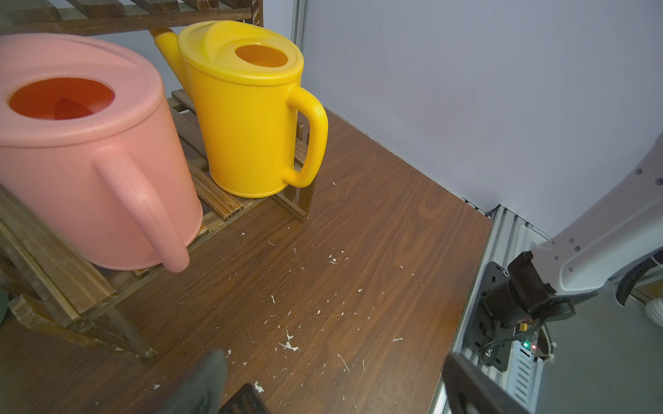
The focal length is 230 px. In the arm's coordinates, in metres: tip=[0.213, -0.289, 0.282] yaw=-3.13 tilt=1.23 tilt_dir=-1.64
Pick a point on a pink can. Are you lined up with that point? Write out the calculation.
Pink can: at (93, 163)
Where the gripper would land if lowered vertically: below the image
Gap right in the image: about -0.126 m
Gap up in the image: about 0.074 m
Image right, in the arm's axes = (cos(yaw), sin(yaw)) = (cos(-3.13), sin(-3.13)) = (-1.000, -0.012)
Image up, in the arm's axes = (-sin(yaw), cos(yaw)) = (0.012, -1.000)
Move = gap right * image right + gap up * image up = -0.126 * (-1.000, -0.012) + 0.074 * (0.012, -1.000) = (0.127, -0.072) m
Target = tip + move = (0.213, -0.289) + (0.127, -0.072) = (0.340, -0.361) m
Length of the move = sqrt(0.127^2 + (-0.072)^2) = 0.146 m
Lined up (within 0.02 m)? 0.146 >= 0.02, so no
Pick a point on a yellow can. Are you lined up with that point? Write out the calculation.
Yellow can: at (236, 65)
Where the gripper would land if lowered vertically: below the image
Gap right in the image: about -0.081 m
Gap up in the image: about 0.176 m
Image right, in the arm's axes = (cos(yaw), sin(yaw)) = (cos(-3.13), sin(-3.13)) = (-1.000, -0.012)
Image up, in the arm's axes = (-sin(yaw), cos(yaw)) = (0.012, -1.000)
Move = gap right * image right + gap up * image up = -0.081 * (-1.000, -0.012) + 0.176 * (0.012, -1.000) = (0.083, -0.175) m
Target = tip + move = (0.213, -0.289) + (0.083, -0.175) = (0.296, -0.464) m
Length of the move = sqrt(0.083^2 + (-0.175)^2) = 0.194 m
Lined up (within 0.02 m)? 0.194 >= 0.02, so no
